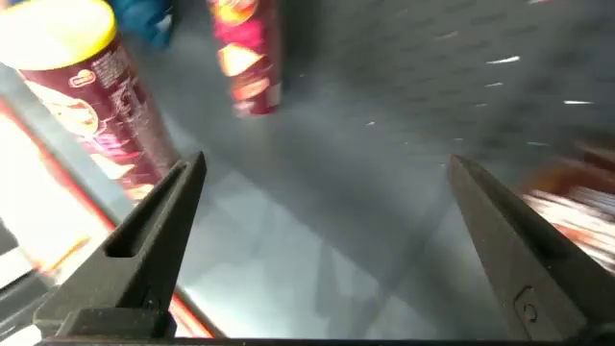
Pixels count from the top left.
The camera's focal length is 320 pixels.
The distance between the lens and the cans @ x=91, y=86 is 20.3 cm.
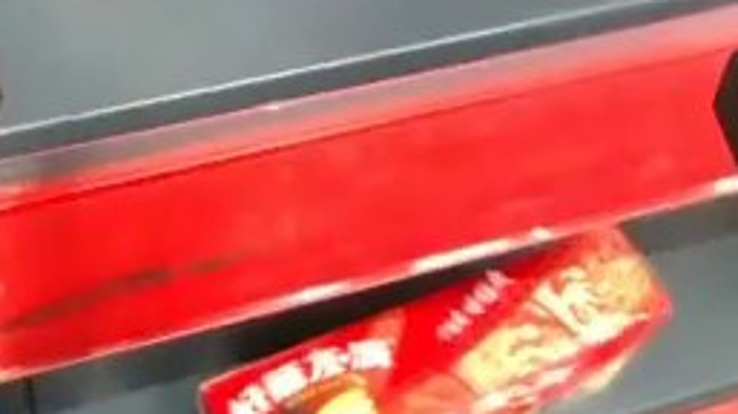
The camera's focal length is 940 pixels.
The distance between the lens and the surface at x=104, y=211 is 16.7 cm.
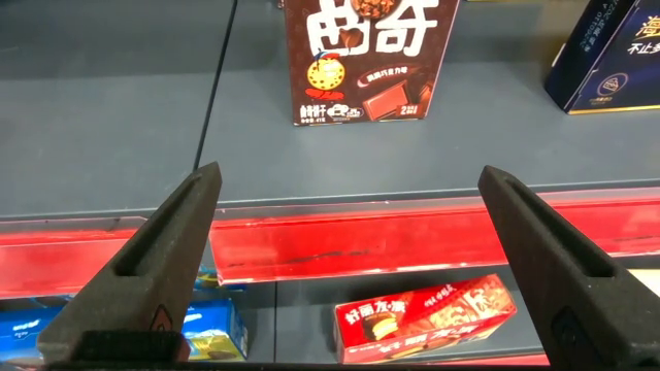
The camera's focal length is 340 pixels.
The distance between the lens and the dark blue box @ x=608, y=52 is 19.6 cm.
